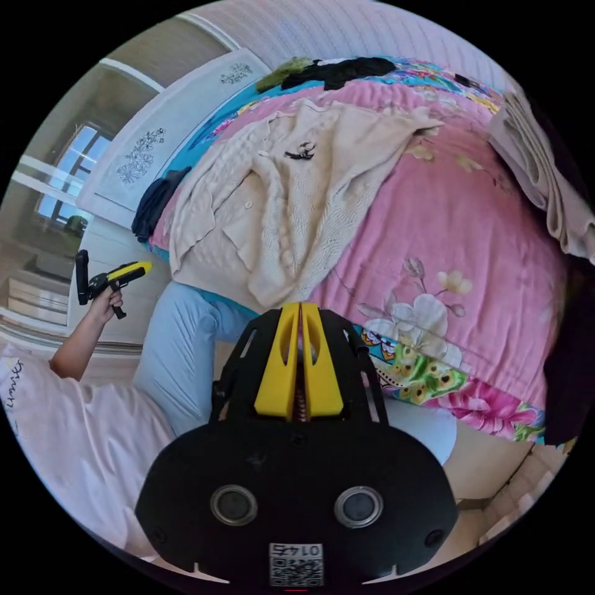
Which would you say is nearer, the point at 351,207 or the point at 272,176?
the point at 351,207

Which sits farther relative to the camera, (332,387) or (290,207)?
(290,207)

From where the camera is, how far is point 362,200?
0.764 feet

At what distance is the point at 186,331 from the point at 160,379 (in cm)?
15.3

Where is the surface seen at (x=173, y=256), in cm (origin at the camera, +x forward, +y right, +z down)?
(46.8, -41.0, -15.3)

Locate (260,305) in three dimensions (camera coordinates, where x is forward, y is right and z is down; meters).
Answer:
(0.347, -0.080, 0.003)

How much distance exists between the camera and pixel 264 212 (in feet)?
1.05

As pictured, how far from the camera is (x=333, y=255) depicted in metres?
0.25

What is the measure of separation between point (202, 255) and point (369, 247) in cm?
40.2

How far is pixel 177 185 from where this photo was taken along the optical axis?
0.66m

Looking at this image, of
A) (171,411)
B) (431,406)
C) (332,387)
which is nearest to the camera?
(332,387)

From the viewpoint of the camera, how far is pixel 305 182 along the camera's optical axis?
296 mm

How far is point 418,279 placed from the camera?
0.20 meters

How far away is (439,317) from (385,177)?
0.24 metres

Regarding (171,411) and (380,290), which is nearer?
(380,290)

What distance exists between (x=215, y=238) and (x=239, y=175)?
7.82 inches

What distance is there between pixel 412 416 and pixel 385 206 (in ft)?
1.13

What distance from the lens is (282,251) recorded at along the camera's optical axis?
29.4 centimetres

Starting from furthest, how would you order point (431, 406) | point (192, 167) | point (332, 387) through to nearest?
point (192, 167) → point (431, 406) → point (332, 387)

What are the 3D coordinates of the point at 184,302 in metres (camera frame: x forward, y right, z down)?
(0.465, -0.351, -0.004)

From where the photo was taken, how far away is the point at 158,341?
1.257 feet

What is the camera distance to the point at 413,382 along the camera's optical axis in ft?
0.72

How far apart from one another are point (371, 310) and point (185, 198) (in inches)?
27.13
